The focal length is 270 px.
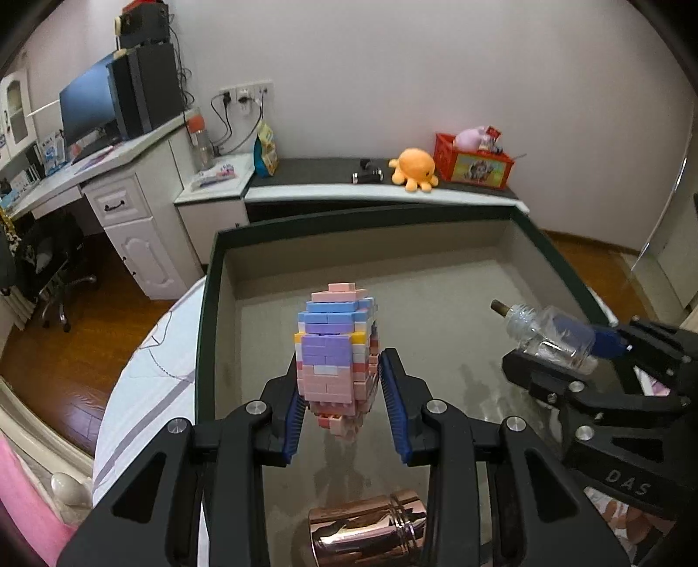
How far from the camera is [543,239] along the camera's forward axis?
0.637ft

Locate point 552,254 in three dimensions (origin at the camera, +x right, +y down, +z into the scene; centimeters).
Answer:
(18.8, -3.0, 18.6)

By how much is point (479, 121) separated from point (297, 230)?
4.207 ft

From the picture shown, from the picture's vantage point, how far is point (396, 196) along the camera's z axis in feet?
2.972

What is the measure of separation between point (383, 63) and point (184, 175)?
0.953m

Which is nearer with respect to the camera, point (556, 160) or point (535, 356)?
point (535, 356)

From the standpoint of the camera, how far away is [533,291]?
21.3cm

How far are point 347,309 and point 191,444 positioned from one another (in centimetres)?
6.3

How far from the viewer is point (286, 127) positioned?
1.026 m

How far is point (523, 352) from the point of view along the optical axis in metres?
0.109

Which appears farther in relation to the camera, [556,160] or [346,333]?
[556,160]

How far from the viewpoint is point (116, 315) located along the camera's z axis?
39.53 inches

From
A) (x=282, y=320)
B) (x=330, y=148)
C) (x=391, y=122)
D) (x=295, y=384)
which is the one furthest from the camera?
(x=330, y=148)

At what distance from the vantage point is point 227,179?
3.072 ft

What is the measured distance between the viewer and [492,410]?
0.490ft

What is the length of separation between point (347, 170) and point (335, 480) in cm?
107.9

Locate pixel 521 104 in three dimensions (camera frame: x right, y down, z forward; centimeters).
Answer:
(87.6, -89.7, 86.7)

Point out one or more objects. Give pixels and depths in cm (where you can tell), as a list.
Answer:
- open box (209, 278): 15.4 cm
- rose-gold cylinder (366, 530)
- white desk (122, 192): 63.7 cm
